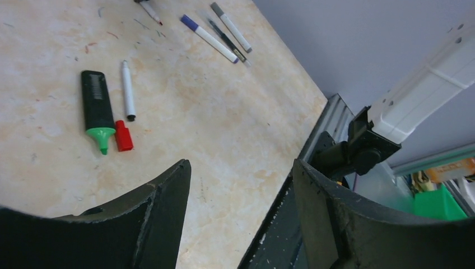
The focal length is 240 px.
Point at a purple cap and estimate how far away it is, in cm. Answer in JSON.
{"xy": [187, 21], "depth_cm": 41.4}
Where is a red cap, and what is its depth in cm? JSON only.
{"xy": [122, 134], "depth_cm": 25.9}
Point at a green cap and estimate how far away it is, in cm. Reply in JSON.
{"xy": [99, 133], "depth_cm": 24.2}
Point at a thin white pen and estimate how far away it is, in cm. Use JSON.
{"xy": [126, 71], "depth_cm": 29.7}
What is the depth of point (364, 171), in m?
0.409
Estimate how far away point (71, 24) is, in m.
0.285
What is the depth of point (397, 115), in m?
0.345
